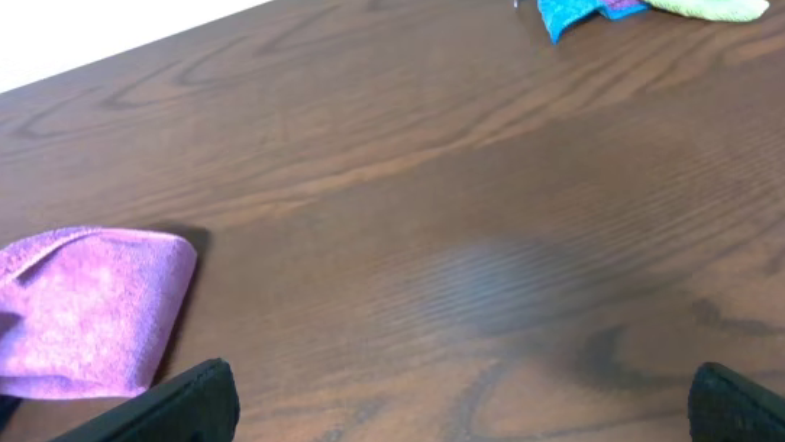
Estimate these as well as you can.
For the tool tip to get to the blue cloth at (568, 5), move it 10 cm to the right, 8 cm up and 42 cm forward.
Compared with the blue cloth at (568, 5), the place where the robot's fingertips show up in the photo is lower.
